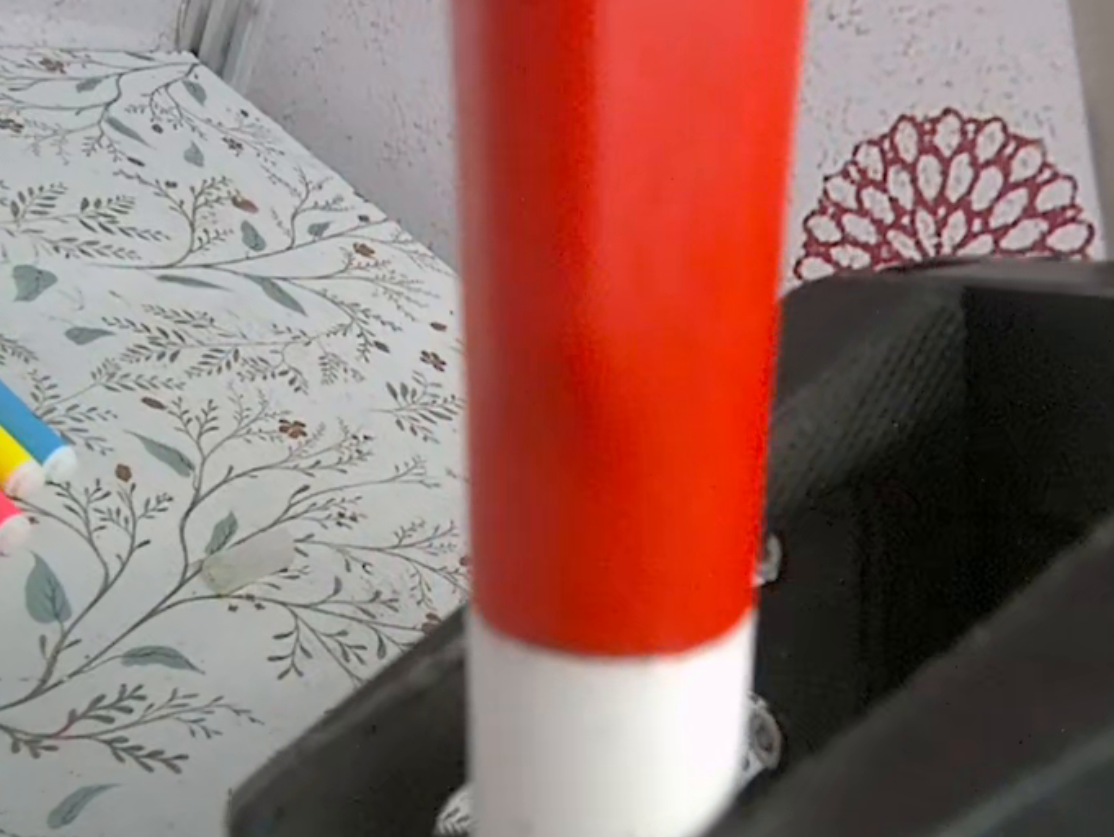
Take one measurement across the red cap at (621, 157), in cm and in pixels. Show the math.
Real size ~ 1.4 cm
Edge pixels: (462, 150), (788, 165)
Size in pixels = sqrt((788 - 462)**2 + (165 - 150)**2) = 326 px
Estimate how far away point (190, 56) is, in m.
0.815
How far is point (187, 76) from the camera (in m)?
0.750
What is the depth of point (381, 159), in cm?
80.7
